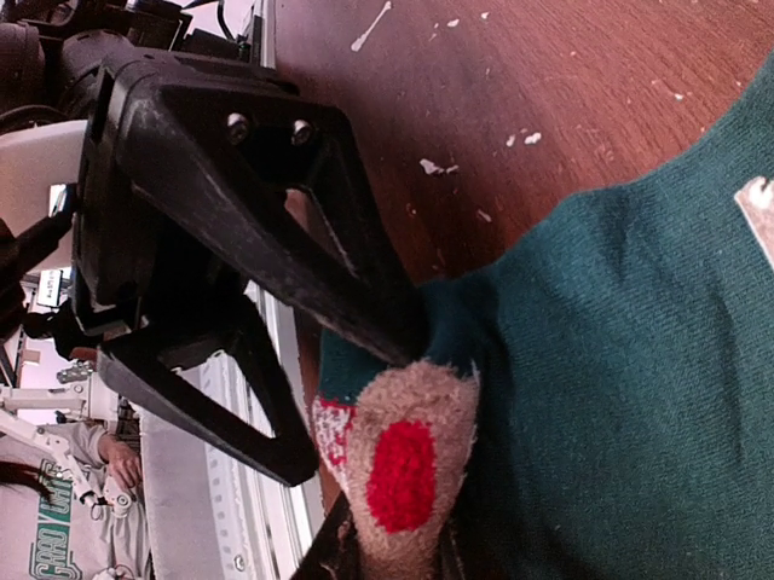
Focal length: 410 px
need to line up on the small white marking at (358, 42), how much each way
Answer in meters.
left 0.018, up 0.126
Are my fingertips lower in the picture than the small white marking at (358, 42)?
yes
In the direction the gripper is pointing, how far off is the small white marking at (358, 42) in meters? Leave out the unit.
0.145
